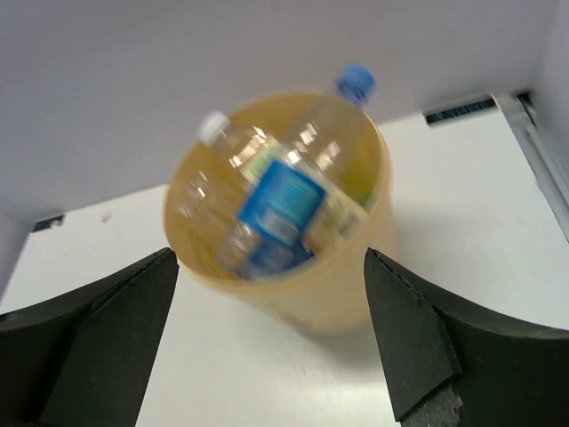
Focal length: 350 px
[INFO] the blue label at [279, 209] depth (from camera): 29.2cm.
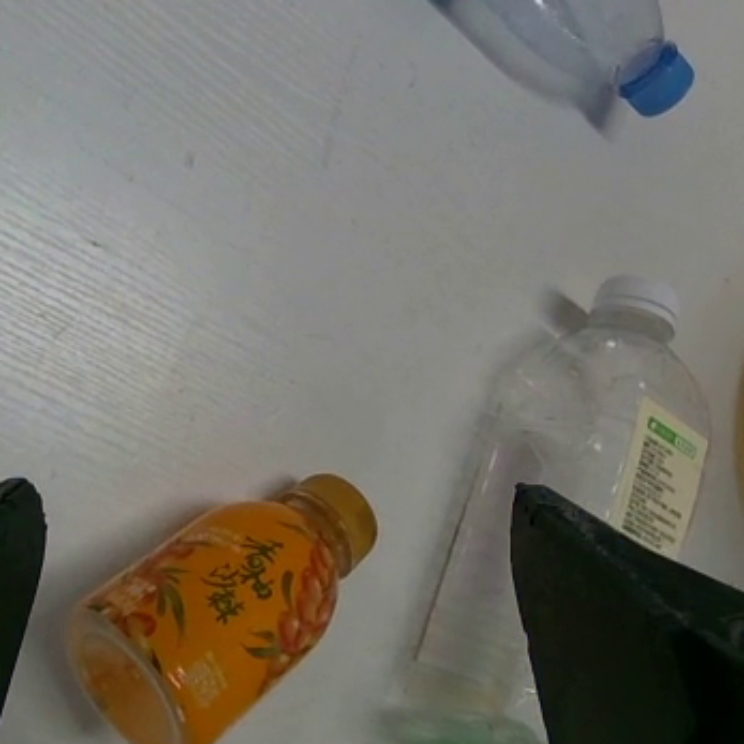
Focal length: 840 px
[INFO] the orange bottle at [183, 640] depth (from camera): 25.6cm.
